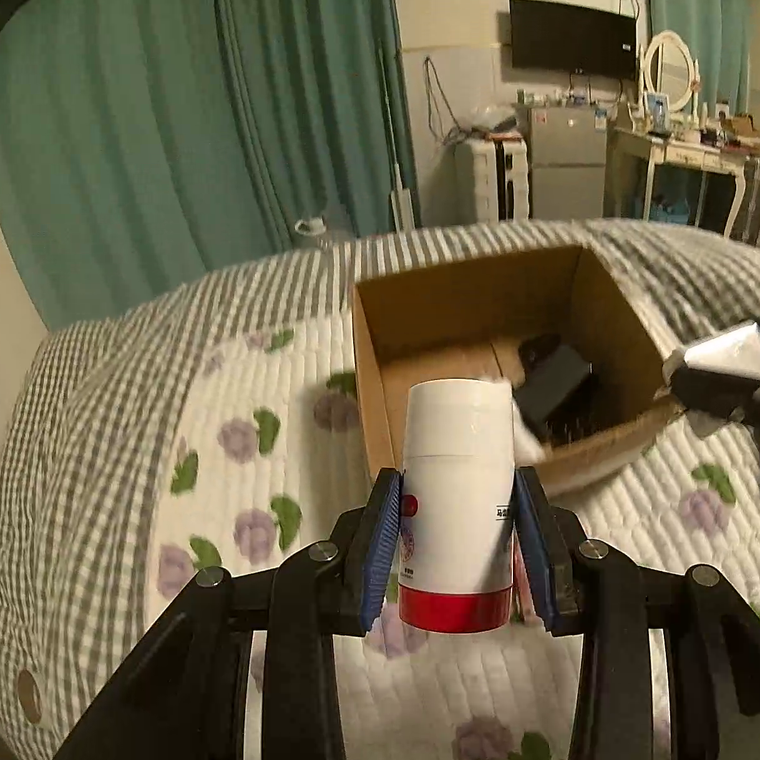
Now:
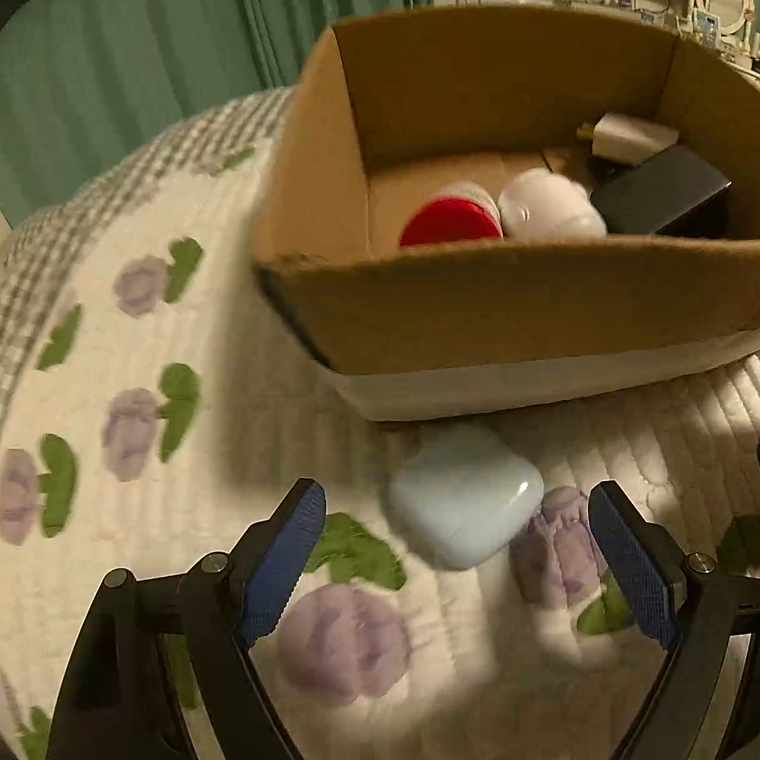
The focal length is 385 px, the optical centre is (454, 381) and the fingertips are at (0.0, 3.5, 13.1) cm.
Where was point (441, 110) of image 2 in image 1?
[424, 324]
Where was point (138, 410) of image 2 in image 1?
[258, 522]
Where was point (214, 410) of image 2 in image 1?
[312, 523]
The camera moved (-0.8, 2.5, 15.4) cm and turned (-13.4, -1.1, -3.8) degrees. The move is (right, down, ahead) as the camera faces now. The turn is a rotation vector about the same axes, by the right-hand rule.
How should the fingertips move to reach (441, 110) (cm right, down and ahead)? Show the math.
Same point in image 1: (424, 324)
Lens distortion: too large to triangulate
Depth: about 19.2 cm
Right of the camera: about -0.8 cm
Down from the camera: about -16.6 cm
Offset = (right, down, depth) - fingertips = (-0.8, -16.6, 19.2) - (0.0, 3.5, 13.1) = (-0.8, -20.1, 6.1) cm
Is that point where the fingertips would close? no
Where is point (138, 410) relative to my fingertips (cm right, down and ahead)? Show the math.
Same point in image 1: (258, 522)
Lens distortion: too large to triangulate
Depth: about 14.0 cm
Right of the camera: about -15.3 cm
Down from the camera: about 1.4 cm
Offset = (right, down, depth) - fingertips = (-15.3, 1.4, 14.0) - (0.0, 3.5, 13.1) = (-15.3, -2.1, 0.9) cm
Is that point where the fingertips would close? no
